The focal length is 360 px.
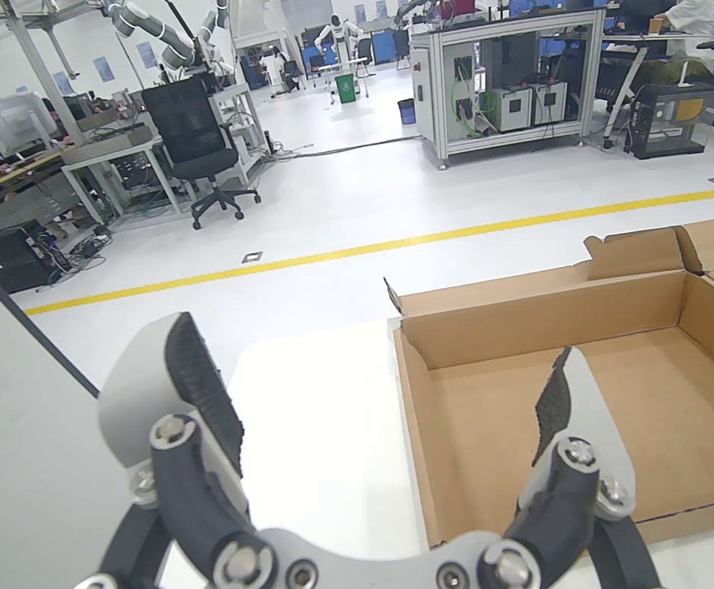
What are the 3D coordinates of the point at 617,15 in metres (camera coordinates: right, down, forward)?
(1.925, -2.088, 2.552)

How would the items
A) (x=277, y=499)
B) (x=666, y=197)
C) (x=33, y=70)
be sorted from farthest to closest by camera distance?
(x=33, y=70)
(x=666, y=197)
(x=277, y=499)

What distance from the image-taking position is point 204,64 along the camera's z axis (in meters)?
3.615

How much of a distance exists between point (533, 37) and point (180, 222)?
11.598 feet

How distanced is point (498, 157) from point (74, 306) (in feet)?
11.196

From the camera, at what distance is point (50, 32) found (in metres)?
3.672

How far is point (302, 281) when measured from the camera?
2.090 m

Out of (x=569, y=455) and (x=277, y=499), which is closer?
(x=569, y=455)

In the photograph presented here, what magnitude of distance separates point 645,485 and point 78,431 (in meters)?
0.630

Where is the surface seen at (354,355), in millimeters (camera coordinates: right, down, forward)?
(-3, 79, 454)

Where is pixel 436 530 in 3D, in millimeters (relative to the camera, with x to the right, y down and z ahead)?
(48, 143, 198)

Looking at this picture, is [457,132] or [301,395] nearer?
[301,395]

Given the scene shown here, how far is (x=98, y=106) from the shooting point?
12.997 ft

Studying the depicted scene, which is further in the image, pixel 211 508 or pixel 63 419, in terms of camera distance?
pixel 63 419

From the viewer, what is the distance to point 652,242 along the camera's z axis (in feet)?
1.258

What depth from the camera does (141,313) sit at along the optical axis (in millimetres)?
2197

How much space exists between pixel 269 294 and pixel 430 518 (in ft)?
6.330

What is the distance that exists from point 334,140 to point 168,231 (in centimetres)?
236.7

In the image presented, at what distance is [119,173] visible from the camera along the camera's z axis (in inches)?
160.30

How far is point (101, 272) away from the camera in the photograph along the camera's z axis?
112.61 inches

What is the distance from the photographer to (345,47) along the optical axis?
5.539 m

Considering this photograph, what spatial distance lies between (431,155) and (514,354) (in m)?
3.340

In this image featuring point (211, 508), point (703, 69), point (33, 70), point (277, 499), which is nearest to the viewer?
point (211, 508)
